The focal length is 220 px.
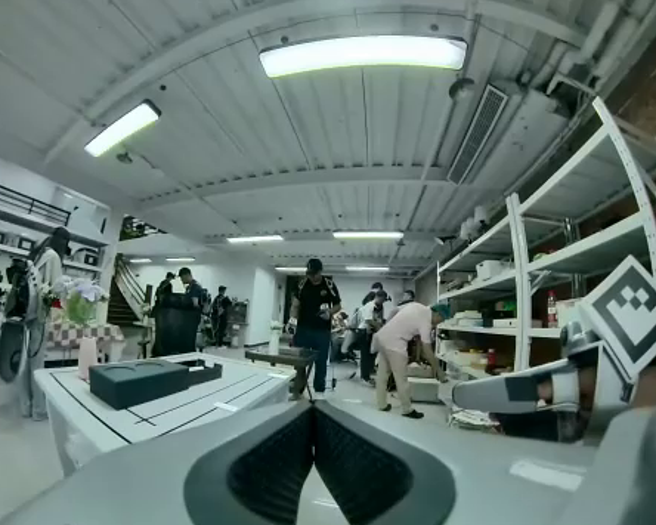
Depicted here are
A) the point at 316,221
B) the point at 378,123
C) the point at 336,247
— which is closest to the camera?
the point at 378,123

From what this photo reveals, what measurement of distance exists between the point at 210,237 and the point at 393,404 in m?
5.22

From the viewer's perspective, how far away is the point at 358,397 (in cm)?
261.8

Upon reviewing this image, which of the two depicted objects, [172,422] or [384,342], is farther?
[384,342]

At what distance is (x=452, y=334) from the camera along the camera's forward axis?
3.66 m

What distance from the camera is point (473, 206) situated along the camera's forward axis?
338.6cm

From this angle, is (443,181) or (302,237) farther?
(302,237)

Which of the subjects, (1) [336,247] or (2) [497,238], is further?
(1) [336,247]

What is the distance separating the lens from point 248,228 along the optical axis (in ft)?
16.21

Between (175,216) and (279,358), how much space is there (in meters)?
4.13

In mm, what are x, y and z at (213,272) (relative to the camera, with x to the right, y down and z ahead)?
(-2830, 205, 5116)

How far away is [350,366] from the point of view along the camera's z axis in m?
4.41

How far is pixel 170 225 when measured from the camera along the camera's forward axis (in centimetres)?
427.6

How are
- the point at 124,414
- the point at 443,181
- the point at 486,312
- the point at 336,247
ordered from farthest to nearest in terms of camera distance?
1. the point at 336,247
2. the point at 443,181
3. the point at 486,312
4. the point at 124,414

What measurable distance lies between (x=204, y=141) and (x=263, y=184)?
948 mm

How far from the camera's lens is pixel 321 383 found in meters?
2.56

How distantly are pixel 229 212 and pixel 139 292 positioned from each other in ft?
10.46

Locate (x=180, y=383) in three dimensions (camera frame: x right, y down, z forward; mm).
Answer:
(-427, 342, 506)

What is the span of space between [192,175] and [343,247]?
11.152 feet

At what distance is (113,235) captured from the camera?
116.94 inches

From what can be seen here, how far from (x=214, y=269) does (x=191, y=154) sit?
3262 millimetres

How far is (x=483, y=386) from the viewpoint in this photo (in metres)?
0.14

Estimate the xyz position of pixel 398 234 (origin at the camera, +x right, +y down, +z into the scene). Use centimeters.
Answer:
(120.1, -49.6, 377.5)
